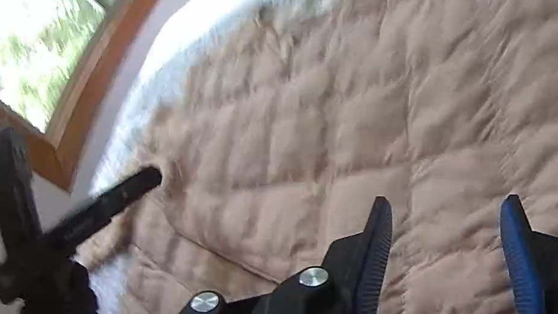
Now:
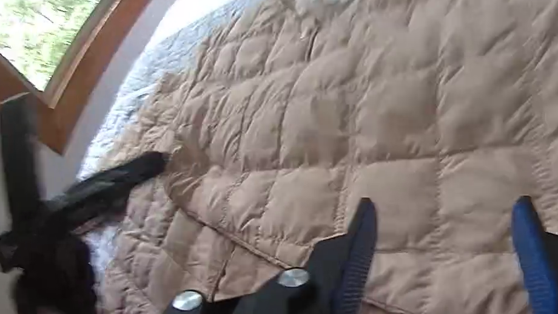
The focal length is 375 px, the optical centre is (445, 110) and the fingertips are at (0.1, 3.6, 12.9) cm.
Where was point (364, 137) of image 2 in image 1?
[342, 150]
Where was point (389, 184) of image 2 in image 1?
[365, 193]
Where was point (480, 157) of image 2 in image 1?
[447, 158]
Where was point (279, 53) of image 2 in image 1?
[262, 73]
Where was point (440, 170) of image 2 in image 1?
[411, 176]
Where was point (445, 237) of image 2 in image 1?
[415, 241]
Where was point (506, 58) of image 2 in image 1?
[468, 57]
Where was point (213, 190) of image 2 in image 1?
[208, 213]
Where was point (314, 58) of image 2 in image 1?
[294, 76]
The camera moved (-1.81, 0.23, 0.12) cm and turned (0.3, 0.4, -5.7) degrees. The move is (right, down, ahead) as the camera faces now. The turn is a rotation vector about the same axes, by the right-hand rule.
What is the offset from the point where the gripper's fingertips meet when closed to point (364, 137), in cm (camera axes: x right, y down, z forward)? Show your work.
Same point in image 1: (342, 150)
Lens distortion: too large to triangulate
Estimated depth ~ 20.5 cm
Right of the camera = (x - centre x) * depth / focal length = (364 - 445) * 20.5 / 375 = -4.4 cm
Down from the camera = (y - centre y) * depth / focal length = (137 - 110) * 20.5 / 375 = 1.5 cm
Offset = (right, down, depth) - fingertips = (-4.4, 1.5, 20.5) - (0.1, 3.6, 12.9) = (-4.5, -2.1, 7.6) cm
Would the fingertips close on that exact spot? no
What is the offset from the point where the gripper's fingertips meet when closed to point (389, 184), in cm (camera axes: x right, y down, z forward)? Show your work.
Same point in image 1: (365, 193)
Lens distortion: small
Without the rotation = (365, 193) rotated by (-0.3, -0.4, 5.7) degrees = (354, 187)
Disparity in x = 354 - 389 = -35 px
Pixels from centre = 354 - 445 = -91 px
Depth = (focal length * move right - pixels from centre * move ahead) / disparity = (375 * (-1.81) - (-91) * 0.12) / (-35) = (-678.75 - (-10.92)) / (-35) = -667.83 / (-35) = 19.1 cm
Right of the camera = (x - centre x) * depth / focal length = (389 - 445) * 19.1 / 375 = -2.9 cm
Down from the camera = (y - centre y) * depth / focal length = (184 - 110) * 19.1 / 375 = 3.8 cm
Offset = (right, down, depth) - fingertips = (-2.9, 3.8, 19.1) - (0.1, 3.6, 12.9) = (-3.0, 0.2, 6.2) cm
Would the fingertips close on that exact spot? no
